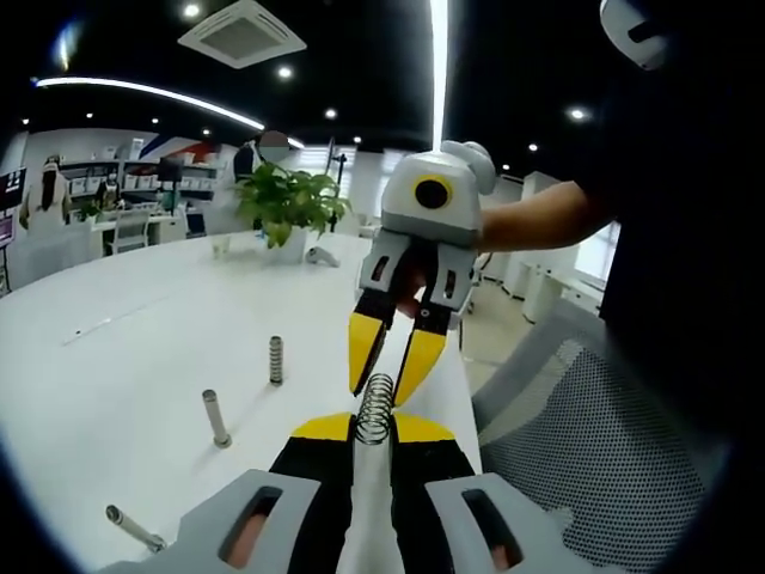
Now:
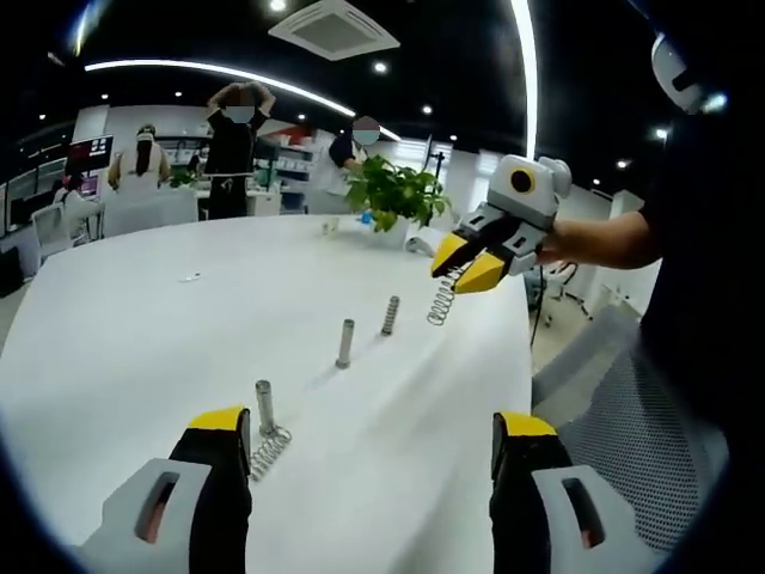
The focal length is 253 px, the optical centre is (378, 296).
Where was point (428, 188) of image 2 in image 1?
[325, 191]
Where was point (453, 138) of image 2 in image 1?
[357, 140]
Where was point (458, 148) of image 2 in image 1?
[362, 150]
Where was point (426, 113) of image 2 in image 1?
[330, 117]
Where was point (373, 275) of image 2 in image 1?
[265, 301]
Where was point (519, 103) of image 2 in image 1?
[426, 98]
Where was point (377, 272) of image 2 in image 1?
[269, 296]
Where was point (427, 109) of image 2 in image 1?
[331, 113]
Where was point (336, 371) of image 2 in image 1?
[217, 452]
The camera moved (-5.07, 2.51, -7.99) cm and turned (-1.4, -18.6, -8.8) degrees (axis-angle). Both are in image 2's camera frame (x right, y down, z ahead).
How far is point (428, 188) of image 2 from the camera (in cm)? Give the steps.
Same point in image 1: (325, 191)
Lens distortion: too large to triangulate
Depth ≈ 84.5 cm
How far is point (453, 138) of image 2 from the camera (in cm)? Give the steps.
Same point in image 1: (357, 140)
Lens distortion: too large to triangulate
Depth ≈ 418.9 cm
